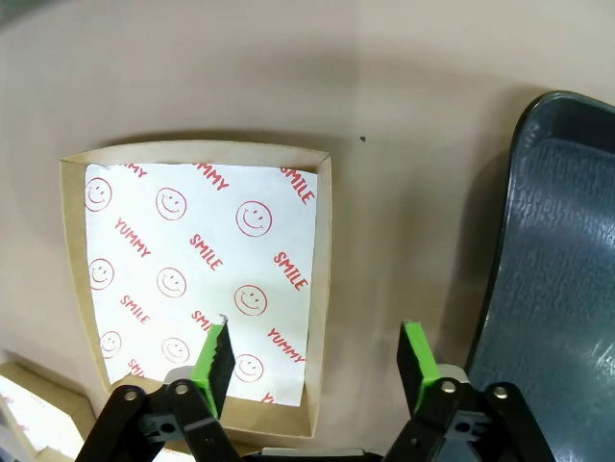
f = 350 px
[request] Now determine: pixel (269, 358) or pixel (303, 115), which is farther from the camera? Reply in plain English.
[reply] Pixel (269, 358), by depth.
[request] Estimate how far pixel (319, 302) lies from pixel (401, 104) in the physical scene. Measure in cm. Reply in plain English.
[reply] Roughly 10.2 cm.
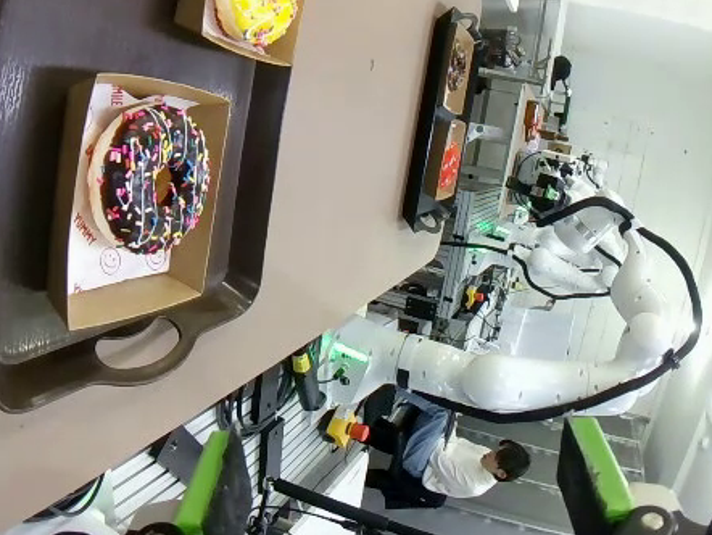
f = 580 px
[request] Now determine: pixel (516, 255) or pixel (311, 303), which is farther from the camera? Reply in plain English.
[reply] Pixel (516, 255), by depth.
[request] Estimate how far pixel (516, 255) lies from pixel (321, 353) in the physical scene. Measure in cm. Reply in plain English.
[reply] Roughly 196.0 cm.
